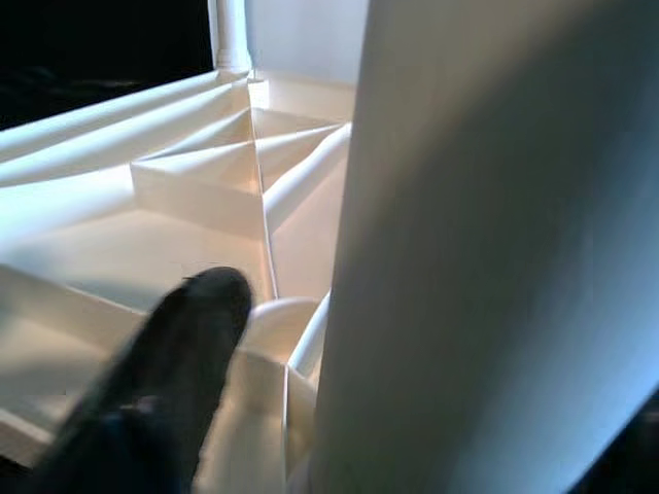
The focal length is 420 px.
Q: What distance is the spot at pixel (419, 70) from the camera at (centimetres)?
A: Its depth is about 6.2 cm.
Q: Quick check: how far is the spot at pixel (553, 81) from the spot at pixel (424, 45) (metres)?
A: roughly 0.019 m
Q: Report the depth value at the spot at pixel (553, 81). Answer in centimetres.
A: Its depth is about 5.2 cm.
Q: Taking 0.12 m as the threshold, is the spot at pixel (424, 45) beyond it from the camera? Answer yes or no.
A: No.
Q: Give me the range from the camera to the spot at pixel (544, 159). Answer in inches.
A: 2.2 in or so.
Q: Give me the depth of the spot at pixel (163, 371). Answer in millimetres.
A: Its depth is about 63 mm.
